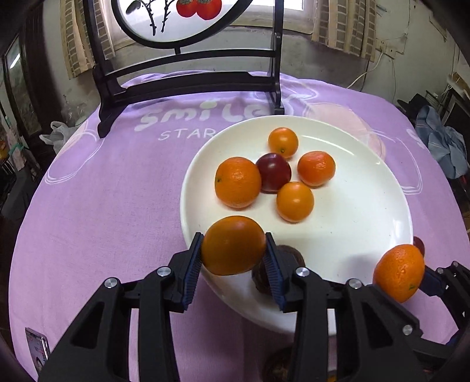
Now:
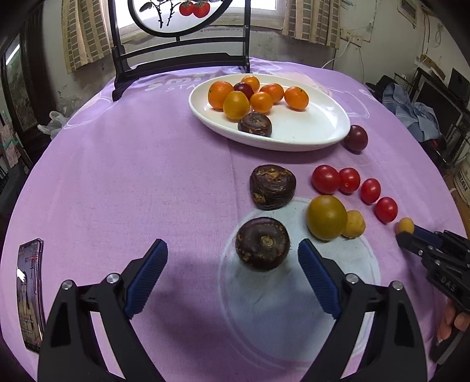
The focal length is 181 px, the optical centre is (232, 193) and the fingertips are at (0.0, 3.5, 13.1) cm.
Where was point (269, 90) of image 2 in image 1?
[316, 170]
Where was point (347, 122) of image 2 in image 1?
[409, 233]
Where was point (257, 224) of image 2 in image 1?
out of view
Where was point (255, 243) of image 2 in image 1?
out of view
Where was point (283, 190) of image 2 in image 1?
out of view
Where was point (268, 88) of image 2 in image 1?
[313, 162]
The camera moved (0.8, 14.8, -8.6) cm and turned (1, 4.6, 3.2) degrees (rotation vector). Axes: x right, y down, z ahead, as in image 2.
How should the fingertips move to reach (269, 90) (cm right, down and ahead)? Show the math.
Same point in image 1: (316, 170)
Lens distortion: too large to triangulate
Depth ~ 26.3 cm
Right of the camera ~ 6.3 cm
Down from the camera ~ -17.1 cm
From the fingertips = (right, down, depth) - fingertips = (6.3, -17.1, 26.3) - (0.0, 3.5, 13.1) = (6.3, -20.6, 13.2) cm
Between the fingers? no
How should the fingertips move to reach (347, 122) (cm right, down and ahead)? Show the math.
Same point in image 1: (409, 233)
Lens distortion: too large to triangulate
Depth ~ 21.5 cm
Right of the camera ~ 17.2 cm
Down from the camera ~ -10.5 cm
From the fingertips = (right, down, depth) - fingertips = (17.2, -10.5, 21.5) - (0.0, 3.5, 13.1) = (17.2, -14.0, 8.4) cm
Between the fingers? no
